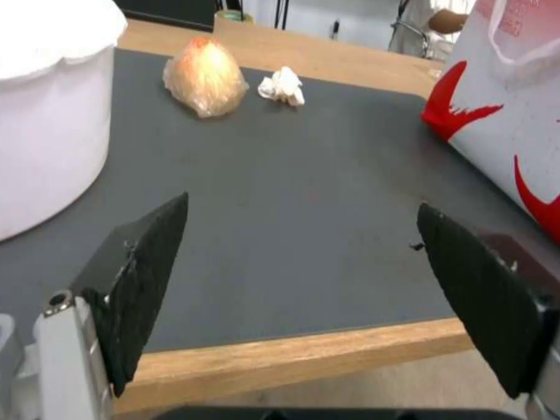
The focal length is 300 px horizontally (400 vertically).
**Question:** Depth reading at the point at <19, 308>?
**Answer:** 0.169 m

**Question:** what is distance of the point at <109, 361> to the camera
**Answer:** 0.077 m

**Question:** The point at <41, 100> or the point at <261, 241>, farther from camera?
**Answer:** the point at <261, 241>

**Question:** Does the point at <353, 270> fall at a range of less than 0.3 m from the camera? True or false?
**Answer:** true

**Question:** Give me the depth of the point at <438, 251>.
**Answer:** 0.111 m

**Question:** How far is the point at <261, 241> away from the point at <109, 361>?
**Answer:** 0.171 m

